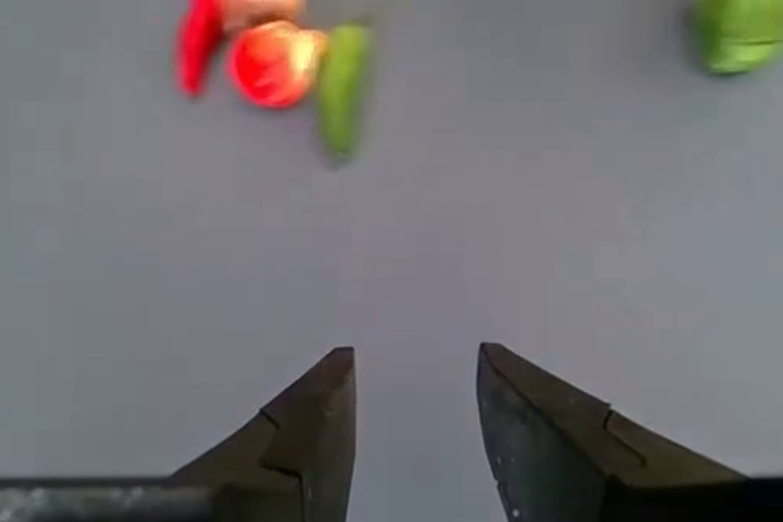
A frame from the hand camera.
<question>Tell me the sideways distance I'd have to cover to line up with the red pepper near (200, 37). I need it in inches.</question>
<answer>3 inches to the left, roughly.</answer>
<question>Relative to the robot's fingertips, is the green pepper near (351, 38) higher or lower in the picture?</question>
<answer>The green pepper near (351, 38) is higher in the picture.</answer>
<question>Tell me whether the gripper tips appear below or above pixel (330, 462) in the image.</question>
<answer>In the image, the gripper tips are above pixel (330, 462).</answer>
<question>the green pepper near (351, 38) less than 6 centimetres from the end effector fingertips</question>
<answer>No</answer>
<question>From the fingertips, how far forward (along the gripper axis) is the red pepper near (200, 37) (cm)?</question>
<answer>11 centimetres along the approach axis.</answer>
